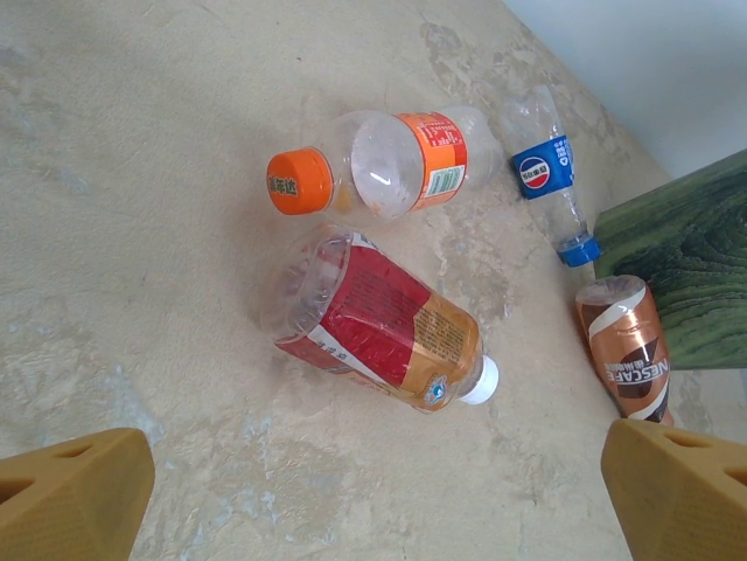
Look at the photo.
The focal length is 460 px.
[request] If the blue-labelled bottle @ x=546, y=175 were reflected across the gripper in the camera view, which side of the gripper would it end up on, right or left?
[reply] Left.
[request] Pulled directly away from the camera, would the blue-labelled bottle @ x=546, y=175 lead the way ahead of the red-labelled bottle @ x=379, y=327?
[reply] Yes.
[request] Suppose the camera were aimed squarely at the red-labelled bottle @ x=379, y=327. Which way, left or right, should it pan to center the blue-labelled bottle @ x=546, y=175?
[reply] Right.
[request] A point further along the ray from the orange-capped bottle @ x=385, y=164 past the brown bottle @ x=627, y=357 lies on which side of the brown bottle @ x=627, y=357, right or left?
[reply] Right.
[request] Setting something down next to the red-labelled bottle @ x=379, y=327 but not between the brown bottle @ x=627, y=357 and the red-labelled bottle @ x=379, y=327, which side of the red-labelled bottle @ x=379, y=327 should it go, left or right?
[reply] Left.
